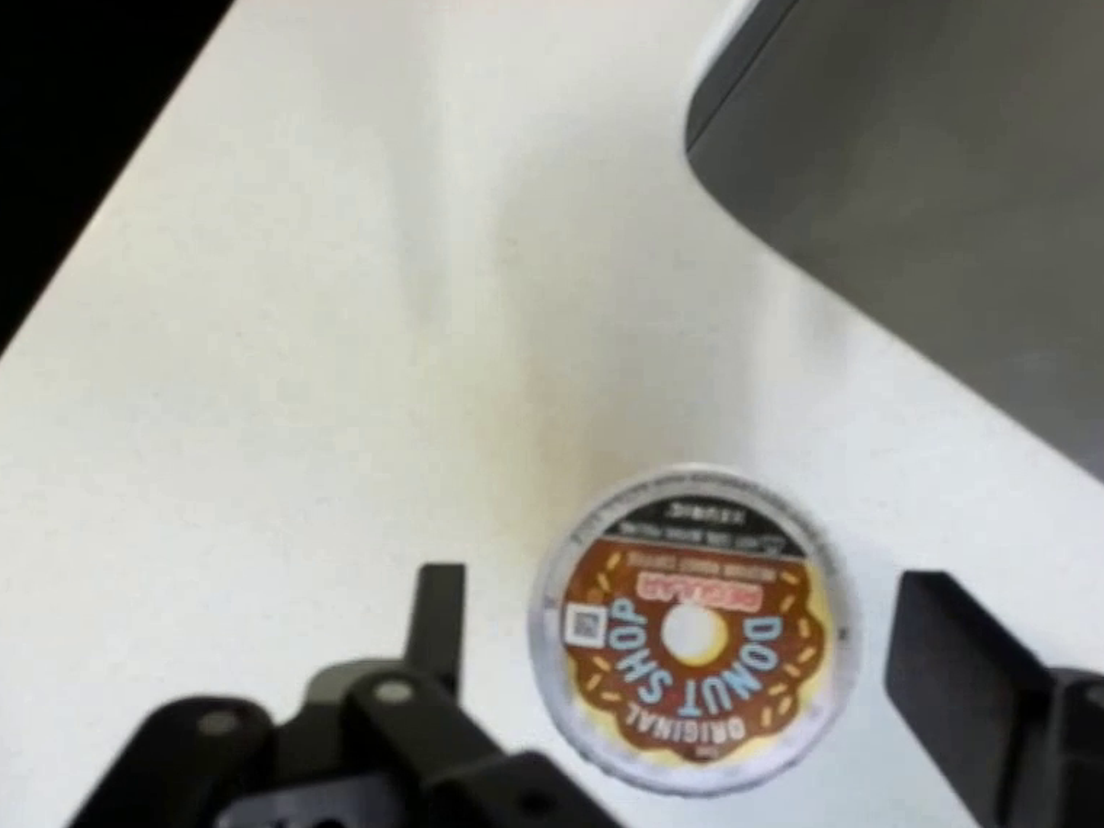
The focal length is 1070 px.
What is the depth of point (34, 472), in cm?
21.3
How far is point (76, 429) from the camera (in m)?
0.211
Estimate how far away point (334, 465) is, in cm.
20.8
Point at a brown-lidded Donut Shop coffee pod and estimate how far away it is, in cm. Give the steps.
Location: (690, 629)
Opposite edges: (578, 749), (807, 520)
Span in pixels = sqrt((807 - 578)**2 + (749 - 520)**2) = 324 px
Physical span ~ 4.8 cm
Depth = focal length * physical span / span in pixels = 1070 * 4.8 / 324 = 15.9 cm
